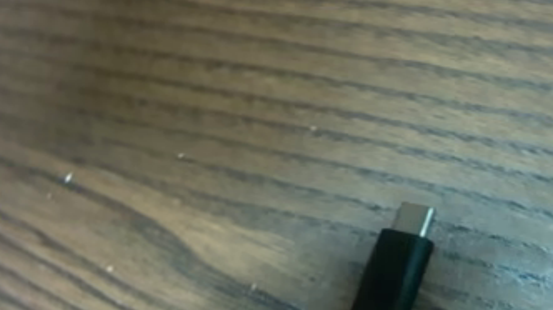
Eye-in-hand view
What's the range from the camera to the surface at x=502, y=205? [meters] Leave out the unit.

0.112

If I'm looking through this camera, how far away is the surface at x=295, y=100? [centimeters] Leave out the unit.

13.2

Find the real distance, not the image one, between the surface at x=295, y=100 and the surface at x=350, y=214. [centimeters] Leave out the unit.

3.1

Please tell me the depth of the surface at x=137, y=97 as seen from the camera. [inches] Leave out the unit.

5.7

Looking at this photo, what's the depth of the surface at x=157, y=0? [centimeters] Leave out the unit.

15.1

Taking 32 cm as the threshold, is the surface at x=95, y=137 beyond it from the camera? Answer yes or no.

no

